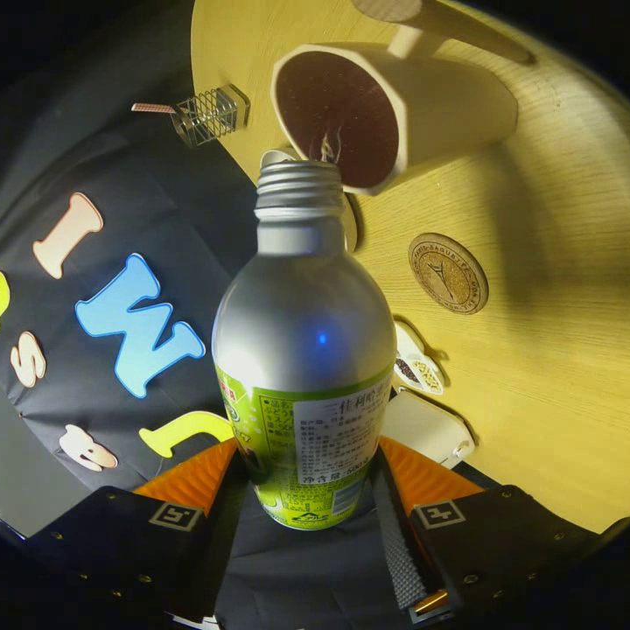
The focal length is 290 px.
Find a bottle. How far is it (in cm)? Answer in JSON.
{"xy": [304, 329], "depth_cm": 7.4}
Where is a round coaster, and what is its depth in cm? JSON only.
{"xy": [451, 278], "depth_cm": 25.2}
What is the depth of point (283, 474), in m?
0.096
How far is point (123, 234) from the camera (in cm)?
59.6
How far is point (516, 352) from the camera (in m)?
0.230
